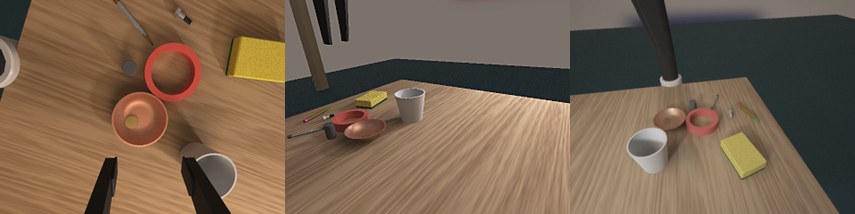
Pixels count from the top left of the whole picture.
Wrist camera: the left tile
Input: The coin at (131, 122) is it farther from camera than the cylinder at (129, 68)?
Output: yes
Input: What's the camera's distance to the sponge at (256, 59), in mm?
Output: approx. 321mm
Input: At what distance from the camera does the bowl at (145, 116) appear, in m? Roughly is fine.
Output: approx. 0.35m
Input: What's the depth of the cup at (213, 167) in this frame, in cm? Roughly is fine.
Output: approx. 36cm
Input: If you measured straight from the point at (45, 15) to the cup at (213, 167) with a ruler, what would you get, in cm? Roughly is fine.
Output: approx. 40cm
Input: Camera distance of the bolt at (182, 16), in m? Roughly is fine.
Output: approx. 0.32m
